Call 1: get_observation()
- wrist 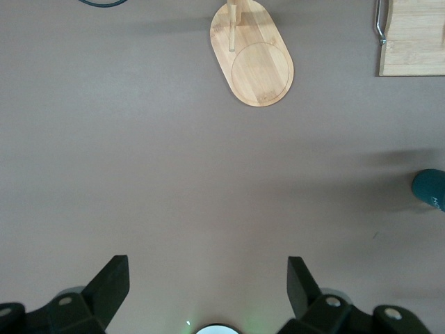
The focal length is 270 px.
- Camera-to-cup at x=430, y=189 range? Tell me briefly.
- Maybe 55.0 centimeters.
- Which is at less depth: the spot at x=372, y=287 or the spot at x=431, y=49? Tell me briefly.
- Should be the spot at x=431, y=49.
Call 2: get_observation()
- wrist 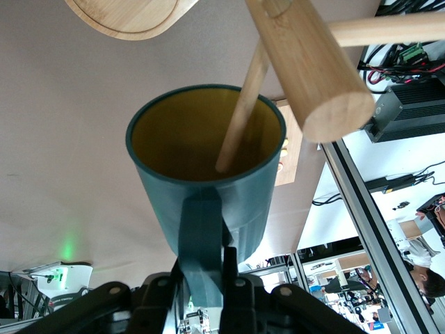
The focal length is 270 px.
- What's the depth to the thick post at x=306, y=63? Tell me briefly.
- Close to 8.7 centimeters.
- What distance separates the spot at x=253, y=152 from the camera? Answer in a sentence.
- That's 16.7 centimeters.
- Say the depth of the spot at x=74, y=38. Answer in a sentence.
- I'd estimate 33.5 centimeters.
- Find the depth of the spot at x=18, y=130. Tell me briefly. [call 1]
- About 61.1 centimeters.
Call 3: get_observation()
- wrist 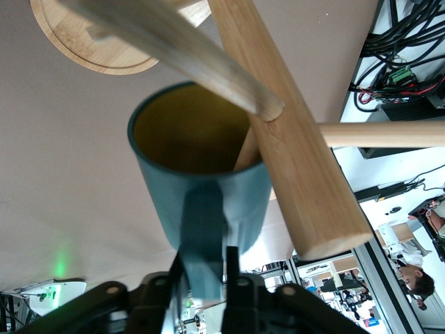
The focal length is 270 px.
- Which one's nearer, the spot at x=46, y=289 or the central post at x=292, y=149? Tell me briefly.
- The central post at x=292, y=149.
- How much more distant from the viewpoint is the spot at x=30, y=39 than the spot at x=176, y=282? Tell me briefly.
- 16.5 centimeters.
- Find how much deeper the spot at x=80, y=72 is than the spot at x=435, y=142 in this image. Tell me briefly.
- Approximately 23.6 centimeters.
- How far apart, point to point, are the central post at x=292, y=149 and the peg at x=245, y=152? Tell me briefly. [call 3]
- 3.7 centimeters
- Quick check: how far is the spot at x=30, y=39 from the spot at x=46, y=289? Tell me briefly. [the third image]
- 105.5 centimeters or so.
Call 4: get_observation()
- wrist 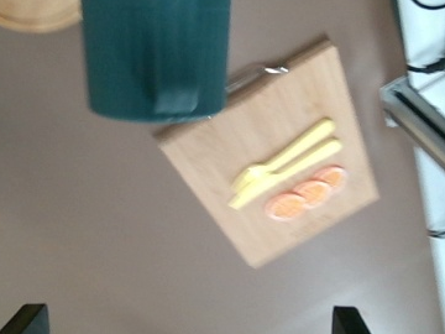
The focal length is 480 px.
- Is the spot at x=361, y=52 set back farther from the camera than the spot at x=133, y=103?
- yes
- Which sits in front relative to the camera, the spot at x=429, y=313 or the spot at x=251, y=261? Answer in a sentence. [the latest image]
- It's the spot at x=251, y=261.
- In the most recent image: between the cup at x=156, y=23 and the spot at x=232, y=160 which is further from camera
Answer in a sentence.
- The spot at x=232, y=160 lies farther out.
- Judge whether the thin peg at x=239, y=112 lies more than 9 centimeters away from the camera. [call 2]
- yes
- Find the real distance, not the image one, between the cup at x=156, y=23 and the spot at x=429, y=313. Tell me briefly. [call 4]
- Around 128.7 centimeters.
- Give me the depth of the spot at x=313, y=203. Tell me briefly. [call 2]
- Around 100.9 centimeters.
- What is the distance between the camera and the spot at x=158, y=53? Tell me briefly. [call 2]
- About 37.4 centimeters from the camera.
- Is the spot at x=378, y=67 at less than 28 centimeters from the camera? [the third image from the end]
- no
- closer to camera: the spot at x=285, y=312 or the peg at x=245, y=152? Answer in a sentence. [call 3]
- The spot at x=285, y=312 is nearer the lens.
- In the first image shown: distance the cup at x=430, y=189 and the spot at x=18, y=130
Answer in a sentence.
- I'd say 90.8 centimeters.
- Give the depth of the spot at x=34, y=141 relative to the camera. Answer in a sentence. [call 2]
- It's 46.9 centimeters away.
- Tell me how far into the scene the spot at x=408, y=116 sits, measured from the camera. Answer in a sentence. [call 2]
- Its depth is about 53.2 centimeters.
